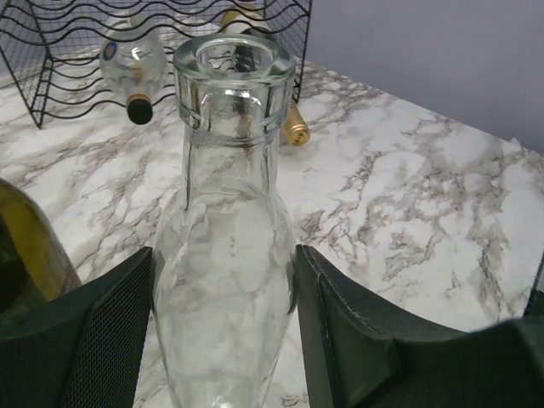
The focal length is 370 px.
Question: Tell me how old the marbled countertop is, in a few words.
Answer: Can't tell from the photo.

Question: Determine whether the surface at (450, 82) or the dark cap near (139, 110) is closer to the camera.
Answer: The dark cap near (139, 110).

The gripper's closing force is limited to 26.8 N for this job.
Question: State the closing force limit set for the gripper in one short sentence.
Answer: The closing force limit is 26.8 N.

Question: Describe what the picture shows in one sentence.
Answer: A clear glass bottle is held between two black gripper fingers above a white and grey marbled surface, with a black wire rack holding more bottles behind it.

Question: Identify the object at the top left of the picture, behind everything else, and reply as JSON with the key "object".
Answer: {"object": "black wire rack"}

